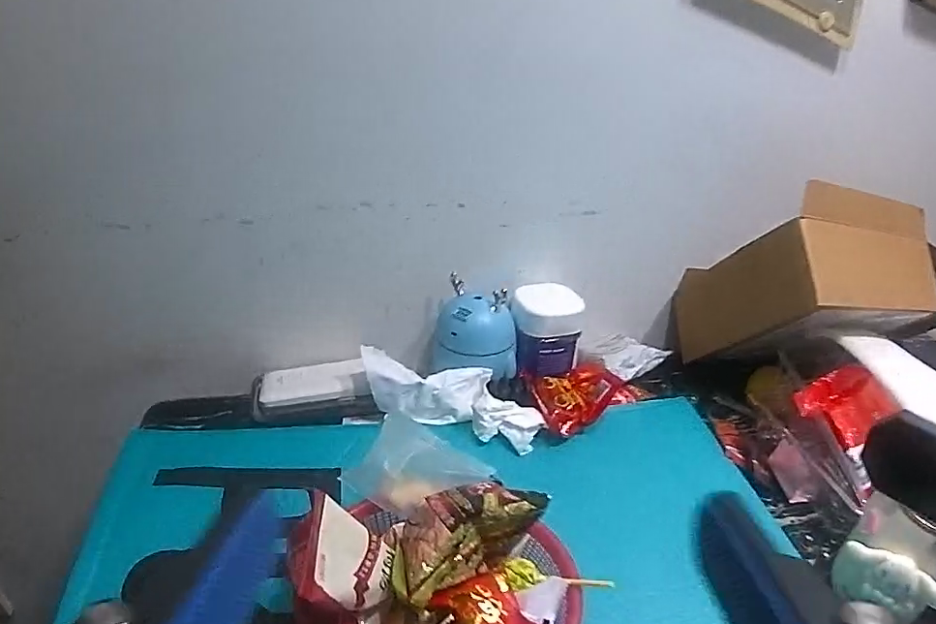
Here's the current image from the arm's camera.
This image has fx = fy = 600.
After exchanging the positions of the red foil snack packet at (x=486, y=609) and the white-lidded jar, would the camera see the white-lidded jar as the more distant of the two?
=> no
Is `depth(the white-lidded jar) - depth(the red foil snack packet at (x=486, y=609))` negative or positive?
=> positive
